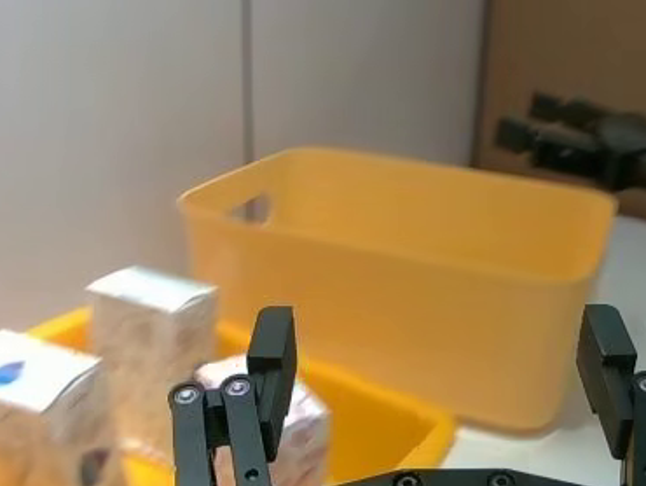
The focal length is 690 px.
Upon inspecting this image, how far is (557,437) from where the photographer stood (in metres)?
0.44

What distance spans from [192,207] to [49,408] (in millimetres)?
239

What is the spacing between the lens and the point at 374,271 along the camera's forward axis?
1.419ft

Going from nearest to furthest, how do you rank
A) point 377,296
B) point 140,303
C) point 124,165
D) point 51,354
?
point 51,354, point 140,303, point 377,296, point 124,165

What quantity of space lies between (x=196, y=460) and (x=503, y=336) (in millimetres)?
291

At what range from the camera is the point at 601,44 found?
791mm

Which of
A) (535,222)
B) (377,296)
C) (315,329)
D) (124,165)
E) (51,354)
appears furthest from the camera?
(535,222)

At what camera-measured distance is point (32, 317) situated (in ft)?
1.62

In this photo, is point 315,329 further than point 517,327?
Yes

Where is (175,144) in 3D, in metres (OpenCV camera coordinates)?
(-0.113, -0.077, 0.550)

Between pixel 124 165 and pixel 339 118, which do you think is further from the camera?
pixel 339 118

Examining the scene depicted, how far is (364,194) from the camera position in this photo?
2.093 ft

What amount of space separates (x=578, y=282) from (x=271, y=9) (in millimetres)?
362

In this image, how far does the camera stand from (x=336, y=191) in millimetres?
648

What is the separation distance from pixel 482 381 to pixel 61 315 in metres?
0.29

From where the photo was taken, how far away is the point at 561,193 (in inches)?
21.73

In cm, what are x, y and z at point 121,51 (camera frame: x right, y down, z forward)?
(-13.8, -13.3, 49.0)

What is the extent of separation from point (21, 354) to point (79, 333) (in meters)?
0.14

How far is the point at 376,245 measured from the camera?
0.65m

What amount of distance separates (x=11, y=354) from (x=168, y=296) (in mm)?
84

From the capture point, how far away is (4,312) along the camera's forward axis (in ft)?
1.56

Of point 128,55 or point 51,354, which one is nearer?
point 51,354

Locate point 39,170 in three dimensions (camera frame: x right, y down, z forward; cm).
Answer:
(-18.1, -4.8, 46.7)
